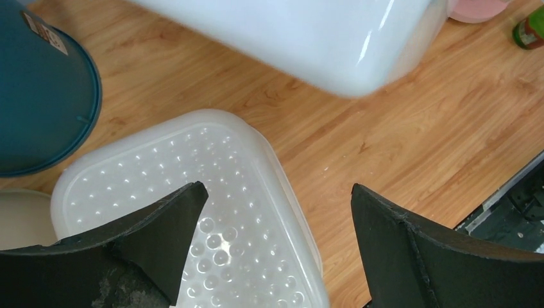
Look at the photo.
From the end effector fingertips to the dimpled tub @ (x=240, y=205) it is 15 cm.
